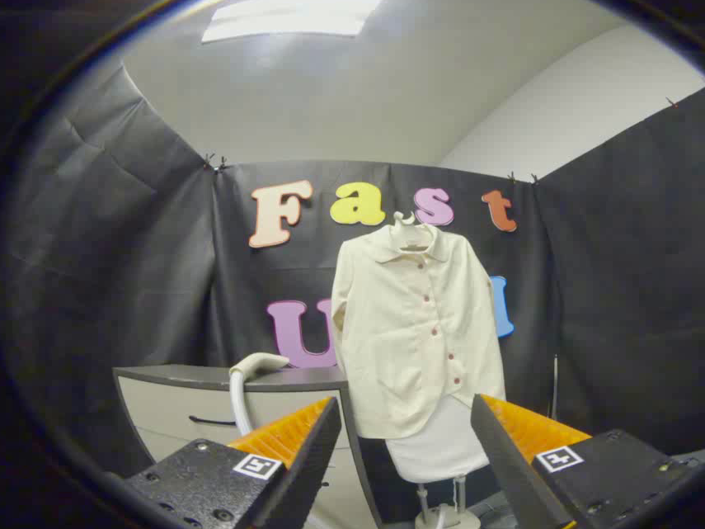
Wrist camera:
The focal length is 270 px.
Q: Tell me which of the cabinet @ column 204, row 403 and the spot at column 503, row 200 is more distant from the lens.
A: The more distant is the spot at column 503, row 200.
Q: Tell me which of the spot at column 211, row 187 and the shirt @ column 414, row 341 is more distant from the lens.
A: The more distant is the spot at column 211, row 187.
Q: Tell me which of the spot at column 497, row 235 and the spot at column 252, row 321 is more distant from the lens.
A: The more distant is the spot at column 497, row 235.
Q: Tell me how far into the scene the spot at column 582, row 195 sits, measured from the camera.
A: The depth is 98.8 cm.
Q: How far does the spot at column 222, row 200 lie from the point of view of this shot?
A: Roughly 111.4 cm from the viewpoint.
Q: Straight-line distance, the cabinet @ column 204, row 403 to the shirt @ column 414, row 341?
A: About 53.2 cm apart.
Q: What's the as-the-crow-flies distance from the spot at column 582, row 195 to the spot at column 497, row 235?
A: Close to 56.6 cm.
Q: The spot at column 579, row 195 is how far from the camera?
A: Looks like 101.1 cm.
